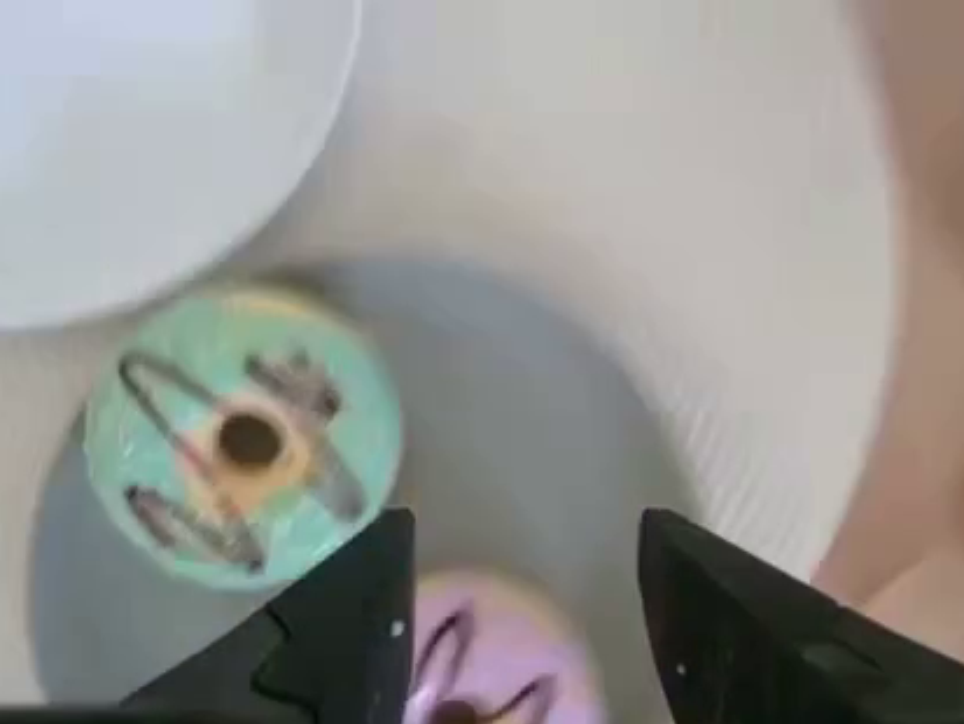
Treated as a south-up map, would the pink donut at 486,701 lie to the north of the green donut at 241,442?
yes

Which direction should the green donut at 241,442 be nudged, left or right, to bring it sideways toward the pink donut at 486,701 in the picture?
right

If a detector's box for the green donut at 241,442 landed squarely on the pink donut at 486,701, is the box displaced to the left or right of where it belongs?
right

